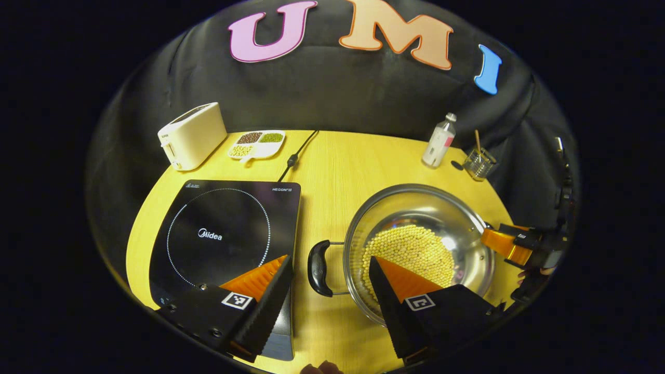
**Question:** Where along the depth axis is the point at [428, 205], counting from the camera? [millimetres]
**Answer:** 251 millimetres.

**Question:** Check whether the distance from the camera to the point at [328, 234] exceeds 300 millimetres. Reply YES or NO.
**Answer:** NO.

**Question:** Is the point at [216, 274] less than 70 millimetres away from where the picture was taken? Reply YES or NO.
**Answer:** NO.

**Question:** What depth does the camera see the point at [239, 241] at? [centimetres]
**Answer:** 18.7 centimetres.

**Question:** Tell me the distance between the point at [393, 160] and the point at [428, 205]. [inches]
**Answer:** 8.0 inches.

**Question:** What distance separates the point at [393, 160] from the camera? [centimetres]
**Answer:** 41.6 centimetres.

